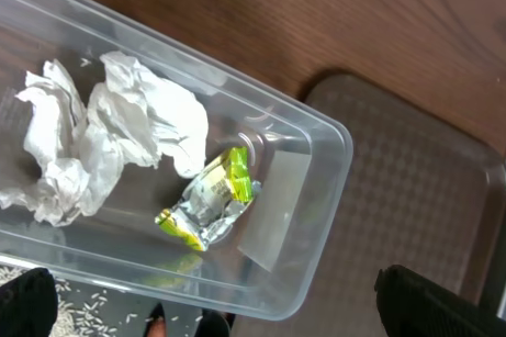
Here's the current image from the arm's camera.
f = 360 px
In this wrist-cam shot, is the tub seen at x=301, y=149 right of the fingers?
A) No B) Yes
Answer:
B)
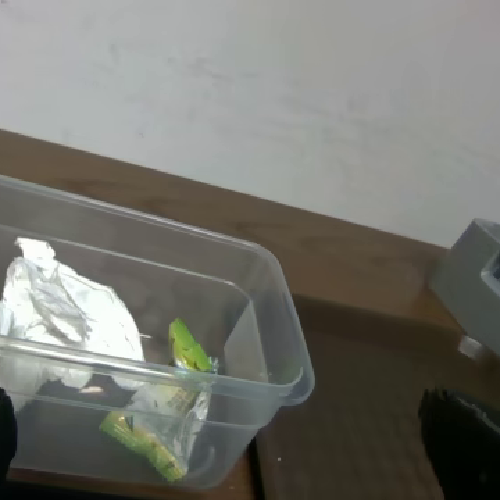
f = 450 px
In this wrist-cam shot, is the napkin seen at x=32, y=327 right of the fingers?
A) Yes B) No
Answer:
B)
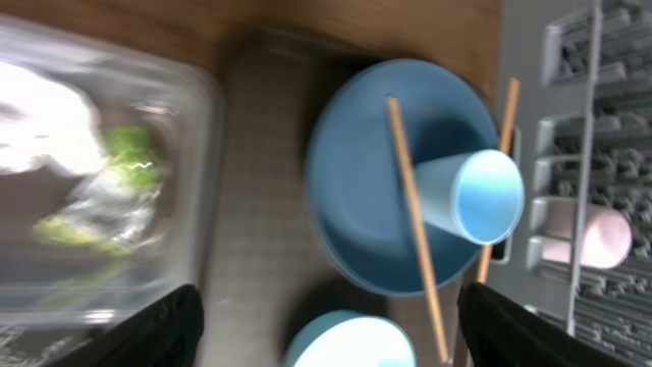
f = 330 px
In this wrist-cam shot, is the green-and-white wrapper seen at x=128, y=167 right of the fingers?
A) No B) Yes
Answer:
A)
